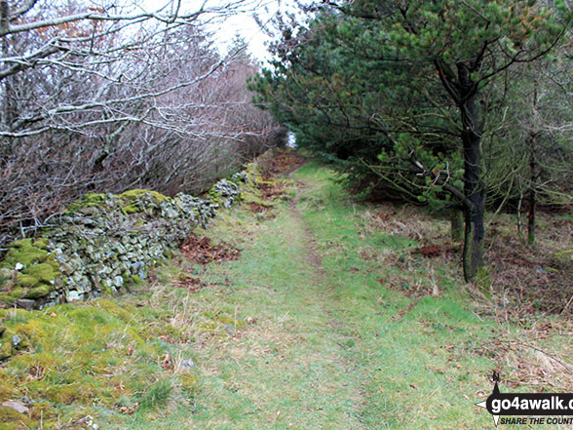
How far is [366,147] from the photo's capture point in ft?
41.4

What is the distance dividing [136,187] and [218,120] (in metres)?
2.79

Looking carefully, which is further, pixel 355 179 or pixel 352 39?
pixel 355 179

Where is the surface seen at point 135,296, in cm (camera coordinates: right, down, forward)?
(-234, 127, 589)

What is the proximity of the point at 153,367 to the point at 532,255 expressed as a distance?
9.45 meters

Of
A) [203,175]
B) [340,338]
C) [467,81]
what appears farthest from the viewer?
[203,175]

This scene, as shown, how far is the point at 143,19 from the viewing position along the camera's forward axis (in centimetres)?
360

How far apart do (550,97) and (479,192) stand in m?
3.61

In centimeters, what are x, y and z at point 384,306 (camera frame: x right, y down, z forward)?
(172, 160, 665)

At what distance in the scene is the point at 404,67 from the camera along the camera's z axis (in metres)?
6.73

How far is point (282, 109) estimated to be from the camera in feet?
26.0

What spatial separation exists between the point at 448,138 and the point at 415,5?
373 centimetres

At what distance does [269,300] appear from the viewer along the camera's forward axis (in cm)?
675

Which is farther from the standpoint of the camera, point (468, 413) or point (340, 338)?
point (340, 338)

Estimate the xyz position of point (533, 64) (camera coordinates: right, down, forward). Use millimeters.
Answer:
(4352, -2644, 6691)

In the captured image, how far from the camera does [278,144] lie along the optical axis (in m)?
28.7

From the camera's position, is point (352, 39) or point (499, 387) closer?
point (499, 387)

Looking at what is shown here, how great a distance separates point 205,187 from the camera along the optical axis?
12782 millimetres

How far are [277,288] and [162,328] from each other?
291 centimetres

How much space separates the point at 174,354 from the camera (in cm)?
434

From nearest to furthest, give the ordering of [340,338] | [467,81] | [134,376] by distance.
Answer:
[134,376]
[340,338]
[467,81]

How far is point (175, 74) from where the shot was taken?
386 inches

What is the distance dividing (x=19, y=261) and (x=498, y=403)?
5.75m
